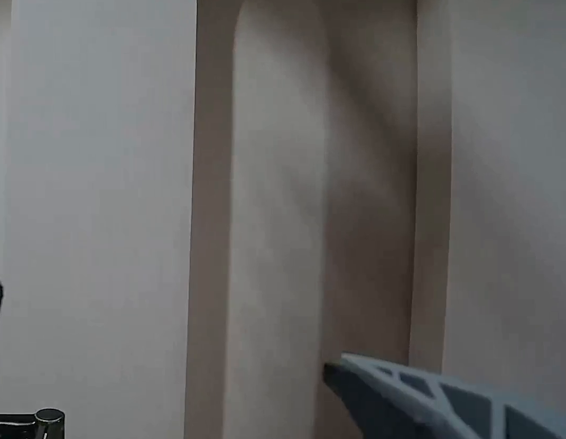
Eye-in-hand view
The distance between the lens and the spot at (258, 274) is 1.66m.
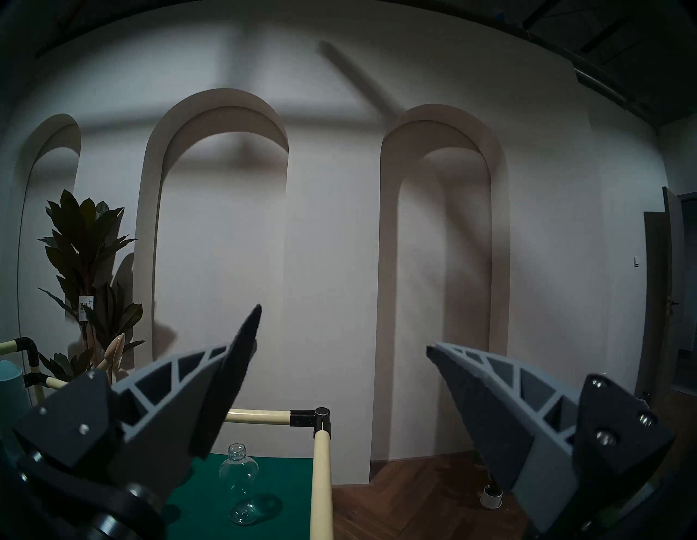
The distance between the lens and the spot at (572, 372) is 1.51m.
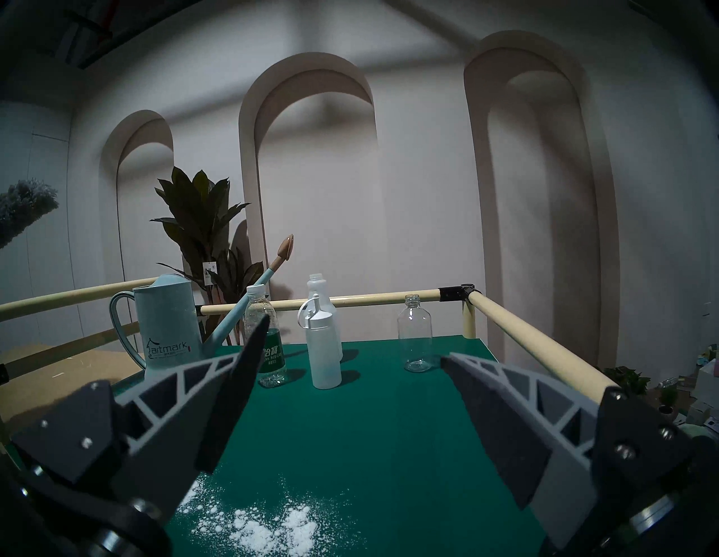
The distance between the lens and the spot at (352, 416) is 0.38m.
